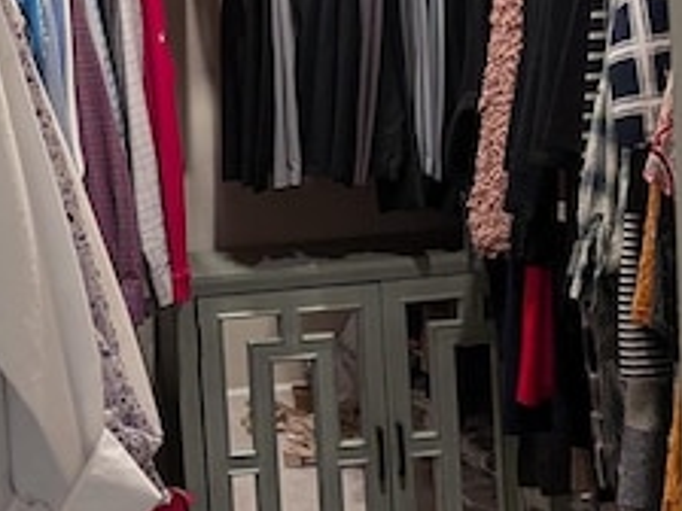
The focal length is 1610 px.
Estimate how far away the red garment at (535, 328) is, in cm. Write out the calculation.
Endpoints: (535, 264), (534, 409)
Actual size: about 27.0 cm
Size in pixels = sqrt((535 - 534)^2 + (409 - 264)^2) = 145 px
Depth = focal length * actual size / size in pixels = 1610 * 27.0 / 145 = 299.8 cm
